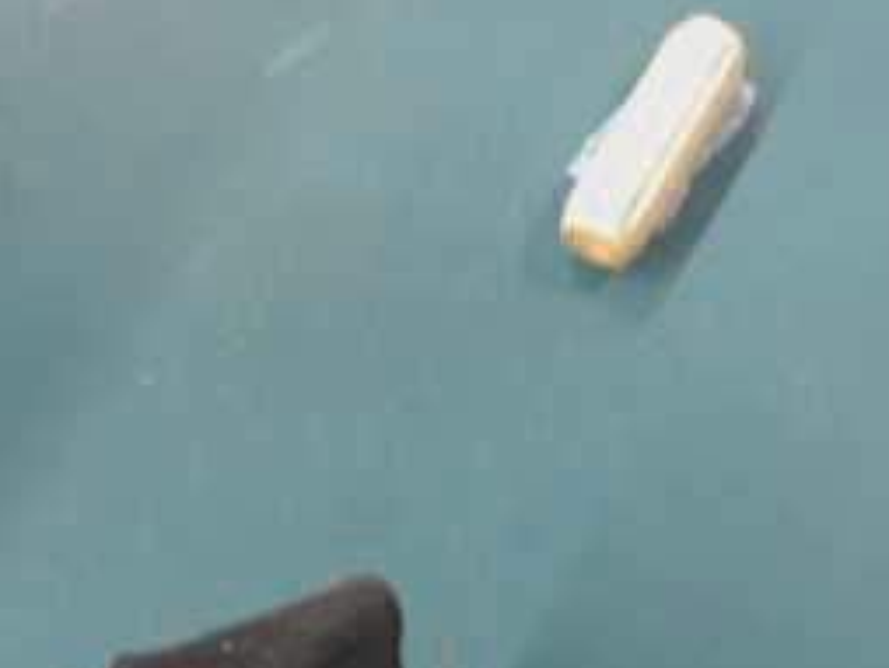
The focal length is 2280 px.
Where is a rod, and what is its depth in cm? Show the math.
Pixel: (659, 145)
Edges: (575, 254), (740, 32)
Size in the image = √((740 - 575)² + (254 - 32)²) = 277 px
Actual size ≈ 2.7 cm
Depth = focal length · actual size / size in the image = 2280 · 2.7 / 277 = 22.2 cm
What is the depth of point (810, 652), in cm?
20.4
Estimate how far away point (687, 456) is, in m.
0.208
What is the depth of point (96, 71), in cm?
21.1
